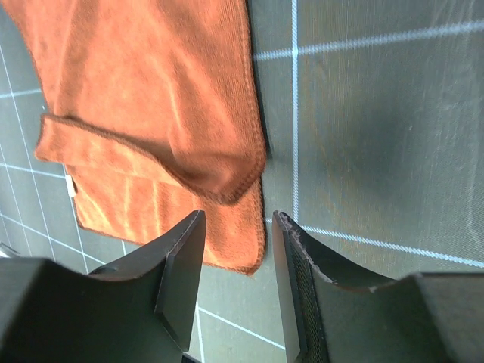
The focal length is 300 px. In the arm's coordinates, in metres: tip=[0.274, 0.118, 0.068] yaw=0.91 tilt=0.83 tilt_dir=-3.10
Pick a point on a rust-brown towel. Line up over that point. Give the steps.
Rust-brown towel: at (153, 130)
Where the gripper would land: (290, 189)
Error right in the image ≈ -0.125 m
Error up in the image ≈ 0.031 m
Image right, in the arm's axes = (cos(yaw), sin(yaw)) = (cos(0.91), sin(0.91)) = (0.614, 0.790)
Image up, in the arm's axes = (-sin(yaw), cos(yaw)) = (-0.790, 0.614)
Move = error right × image right + error up × image up = -0.125 × (0.614, 0.790) + 0.031 × (-0.790, 0.614) = (-0.101, -0.080) m
New position = tip + move = (0.274, 0.118) + (-0.101, -0.080) = (0.173, 0.038) m
Length of the move = √((-0.101)² + (-0.080)²) = 0.129 m
Already lined up (within 0.02 m)? 0.129 ≥ 0.02, so no
